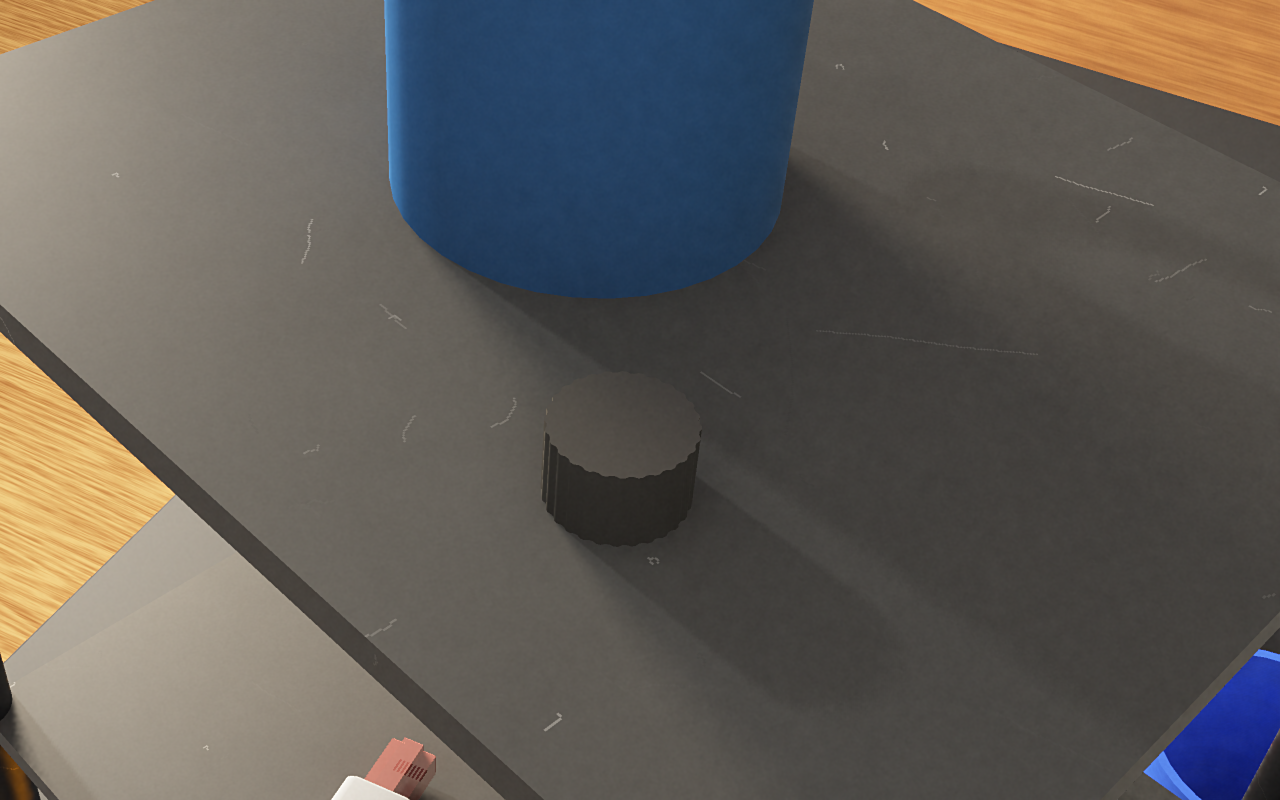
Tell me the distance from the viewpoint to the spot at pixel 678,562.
237 mm
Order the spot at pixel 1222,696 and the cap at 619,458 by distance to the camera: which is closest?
the cap at 619,458
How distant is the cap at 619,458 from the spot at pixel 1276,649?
532 mm
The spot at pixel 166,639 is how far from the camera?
428 mm
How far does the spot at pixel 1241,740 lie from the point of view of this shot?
560 mm
